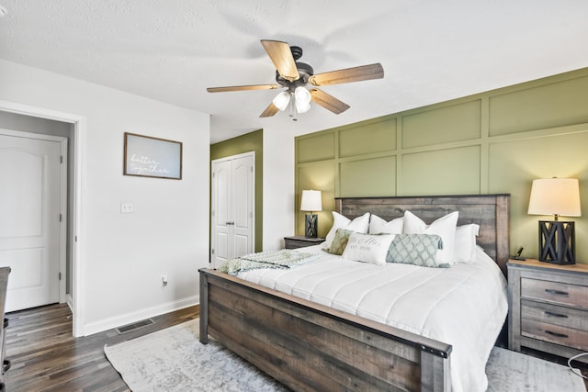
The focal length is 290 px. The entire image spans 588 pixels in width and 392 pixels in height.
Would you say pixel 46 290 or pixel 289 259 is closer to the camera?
pixel 289 259

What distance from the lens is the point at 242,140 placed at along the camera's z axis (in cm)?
490

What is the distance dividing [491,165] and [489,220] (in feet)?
1.88

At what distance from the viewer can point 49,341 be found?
262 centimetres

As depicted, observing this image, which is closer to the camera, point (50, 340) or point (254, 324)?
point (254, 324)

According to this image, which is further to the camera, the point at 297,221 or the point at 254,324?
the point at 297,221

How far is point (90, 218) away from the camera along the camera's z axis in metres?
2.83

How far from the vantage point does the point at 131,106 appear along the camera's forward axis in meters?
3.12

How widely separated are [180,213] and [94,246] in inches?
37.2

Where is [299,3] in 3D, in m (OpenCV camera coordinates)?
(0.03, -1.13, 1.70)

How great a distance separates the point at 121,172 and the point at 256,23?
2.15 metres

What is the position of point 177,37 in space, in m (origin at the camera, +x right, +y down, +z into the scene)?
(-0.82, -1.13, 2.05)

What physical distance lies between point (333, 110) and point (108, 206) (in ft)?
8.03

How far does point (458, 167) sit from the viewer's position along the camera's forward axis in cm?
320

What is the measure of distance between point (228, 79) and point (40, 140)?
8.84 feet

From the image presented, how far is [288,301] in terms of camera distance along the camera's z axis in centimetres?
184

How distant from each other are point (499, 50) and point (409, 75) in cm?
67

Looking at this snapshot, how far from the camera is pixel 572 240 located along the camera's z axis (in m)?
2.44

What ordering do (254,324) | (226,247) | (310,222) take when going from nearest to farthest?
(254,324) → (310,222) → (226,247)

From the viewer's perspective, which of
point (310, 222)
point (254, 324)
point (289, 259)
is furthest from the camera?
point (310, 222)

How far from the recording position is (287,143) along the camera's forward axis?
190 inches

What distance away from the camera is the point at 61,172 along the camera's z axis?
3709mm

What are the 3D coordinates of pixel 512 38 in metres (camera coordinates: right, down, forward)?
(1.55, -1.12, 2.05)
